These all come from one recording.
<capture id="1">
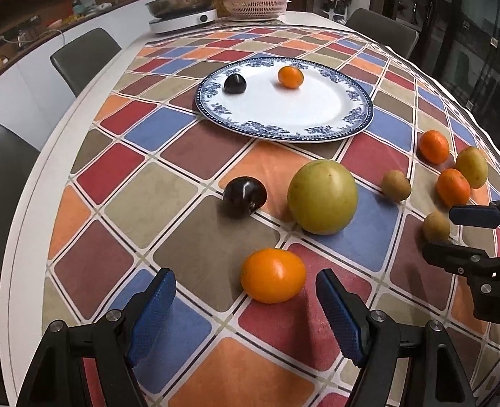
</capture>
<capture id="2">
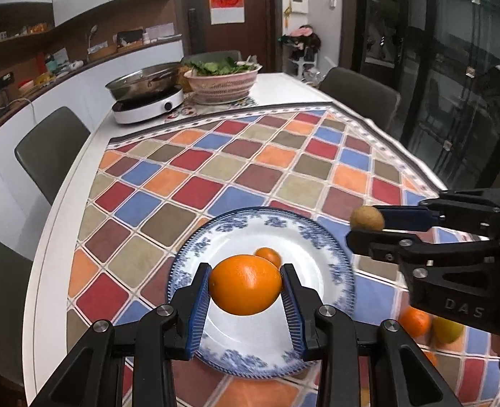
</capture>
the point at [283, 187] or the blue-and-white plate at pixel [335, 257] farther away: the point at [283, 187]
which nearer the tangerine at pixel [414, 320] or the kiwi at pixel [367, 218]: the kiwi
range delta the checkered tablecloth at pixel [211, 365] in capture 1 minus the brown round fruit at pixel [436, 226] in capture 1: -0.8 inches
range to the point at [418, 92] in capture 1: 11.9 inches
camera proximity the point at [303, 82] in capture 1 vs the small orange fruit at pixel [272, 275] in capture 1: the small orange fruit at pixel [272, 275] in capture 1
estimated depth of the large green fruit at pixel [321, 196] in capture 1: 4.9 inches
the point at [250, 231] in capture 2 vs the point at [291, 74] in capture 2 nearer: the point at [250, 231] in capture 2
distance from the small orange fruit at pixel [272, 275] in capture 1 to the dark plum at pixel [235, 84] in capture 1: 9.1 inches
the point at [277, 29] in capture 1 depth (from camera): 19.5 inches
